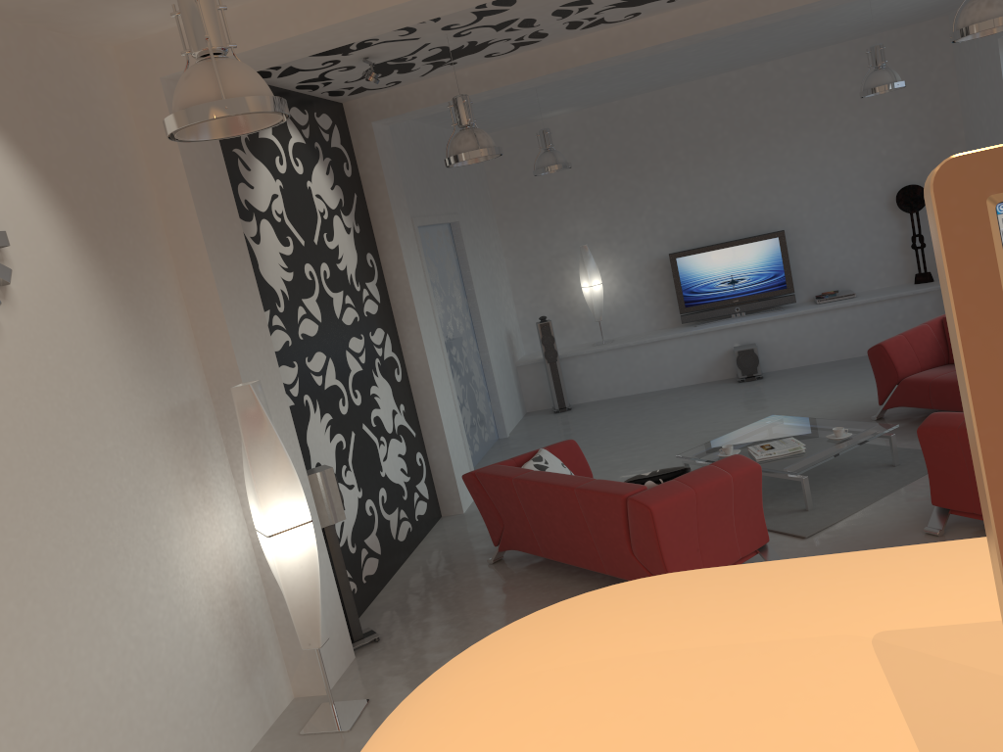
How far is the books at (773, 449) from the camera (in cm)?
622.5
